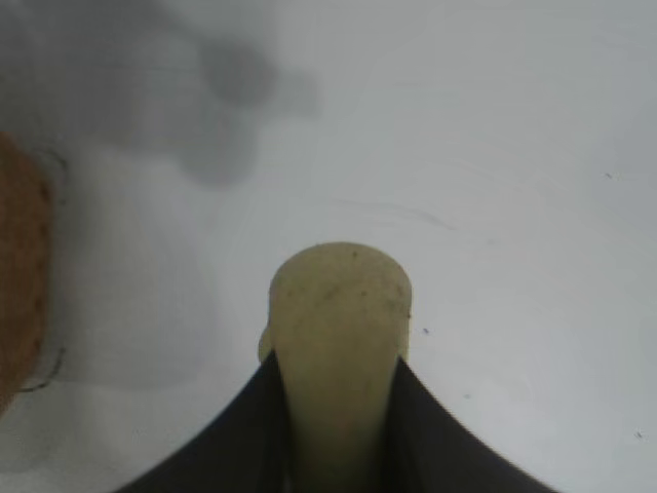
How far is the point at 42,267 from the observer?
0.298m

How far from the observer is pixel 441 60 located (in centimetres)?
30.2

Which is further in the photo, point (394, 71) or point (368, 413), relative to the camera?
point (394, 71)

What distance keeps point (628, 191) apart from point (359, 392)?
0.271 meters

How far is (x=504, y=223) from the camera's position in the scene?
0.997 feet

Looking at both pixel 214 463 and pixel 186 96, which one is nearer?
pixel 214 463

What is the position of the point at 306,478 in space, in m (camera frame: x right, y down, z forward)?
(-0.005, 0.045, 0.098)

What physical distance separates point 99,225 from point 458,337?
21.8cm

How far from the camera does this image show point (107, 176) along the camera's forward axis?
12.07 inches

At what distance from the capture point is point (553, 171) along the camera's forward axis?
0.303m

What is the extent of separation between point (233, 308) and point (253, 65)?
14.1 centimetres

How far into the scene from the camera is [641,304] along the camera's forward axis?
0.998 ft

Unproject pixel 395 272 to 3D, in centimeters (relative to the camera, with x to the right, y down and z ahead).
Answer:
(3.7, 2.2, 30.4)

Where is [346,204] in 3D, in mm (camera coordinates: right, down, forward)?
(8, -18, 305)

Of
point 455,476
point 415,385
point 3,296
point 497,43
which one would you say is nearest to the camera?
point 455,476

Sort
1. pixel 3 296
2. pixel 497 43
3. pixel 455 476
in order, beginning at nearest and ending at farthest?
pixel 455 476, pixel 3 296, pixel 497 43

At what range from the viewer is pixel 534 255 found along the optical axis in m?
0.304

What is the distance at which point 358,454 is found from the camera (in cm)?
9.6

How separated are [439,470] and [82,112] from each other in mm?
301

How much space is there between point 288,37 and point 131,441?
9.94 inches

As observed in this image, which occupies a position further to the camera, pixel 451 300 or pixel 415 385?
pixel 451 300

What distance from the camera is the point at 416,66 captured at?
0.991ft

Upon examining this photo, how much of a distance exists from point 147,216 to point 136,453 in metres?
0.140
